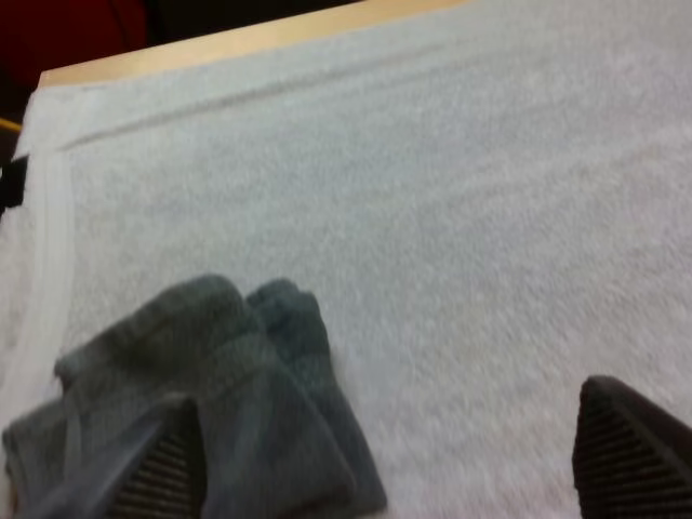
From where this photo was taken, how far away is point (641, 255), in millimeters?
Roughly 431 mm
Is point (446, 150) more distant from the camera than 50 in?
No
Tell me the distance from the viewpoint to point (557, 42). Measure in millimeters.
Roughly 610 mm
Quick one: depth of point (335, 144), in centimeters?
Roughly 55 cm
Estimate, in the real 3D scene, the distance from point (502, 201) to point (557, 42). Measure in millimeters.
Roughly 219 mm
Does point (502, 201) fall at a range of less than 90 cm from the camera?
Yes
